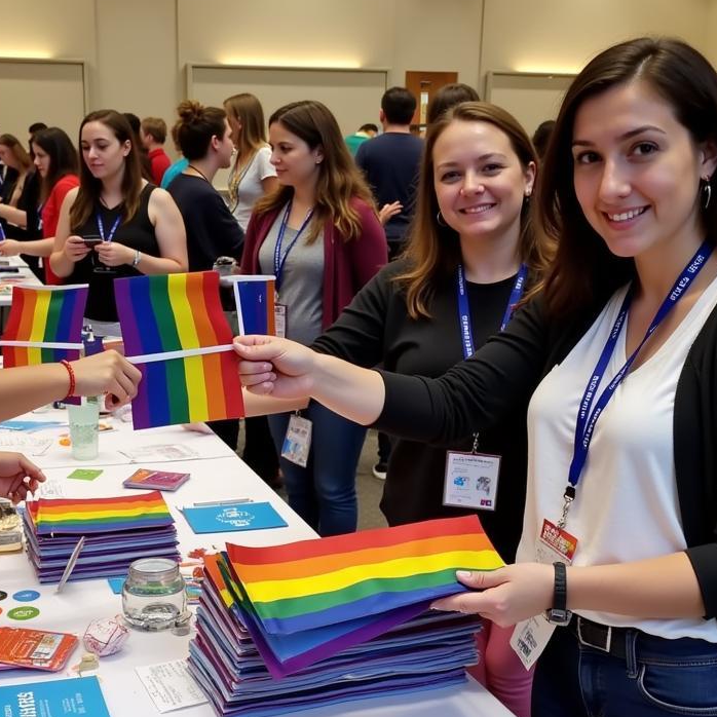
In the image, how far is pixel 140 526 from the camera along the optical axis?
1.74m

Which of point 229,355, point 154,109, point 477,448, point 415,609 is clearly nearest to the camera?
point 415,609

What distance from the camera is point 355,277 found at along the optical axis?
3357mm

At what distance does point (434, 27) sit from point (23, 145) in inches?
180

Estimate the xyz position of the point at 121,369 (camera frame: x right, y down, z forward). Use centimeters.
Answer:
(-37, 2, 148)

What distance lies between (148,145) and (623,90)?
5763mm

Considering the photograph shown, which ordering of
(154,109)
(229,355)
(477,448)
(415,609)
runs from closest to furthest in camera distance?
1. (415,609)
2. (229,355)
3. (477,448)
4. (154,109)

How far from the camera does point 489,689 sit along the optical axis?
160 cm

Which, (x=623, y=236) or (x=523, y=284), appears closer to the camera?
(x=623, y=236)

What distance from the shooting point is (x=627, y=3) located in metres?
11.3

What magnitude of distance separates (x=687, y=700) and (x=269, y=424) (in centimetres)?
249

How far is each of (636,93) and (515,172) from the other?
735mm

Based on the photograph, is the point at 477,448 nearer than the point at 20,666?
No

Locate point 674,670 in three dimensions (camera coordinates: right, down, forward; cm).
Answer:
(40, 39, 120)

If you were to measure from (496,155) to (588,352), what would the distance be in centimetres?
71

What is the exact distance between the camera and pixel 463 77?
1083 cm

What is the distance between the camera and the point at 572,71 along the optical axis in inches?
436

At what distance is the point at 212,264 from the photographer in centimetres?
426

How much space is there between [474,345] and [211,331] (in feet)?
2.04

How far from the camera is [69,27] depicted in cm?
936

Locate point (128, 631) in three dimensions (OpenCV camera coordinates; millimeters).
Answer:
(-376, 447, 1512)

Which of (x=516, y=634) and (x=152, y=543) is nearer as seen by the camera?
(x=516, y=634)

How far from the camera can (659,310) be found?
4.32ft
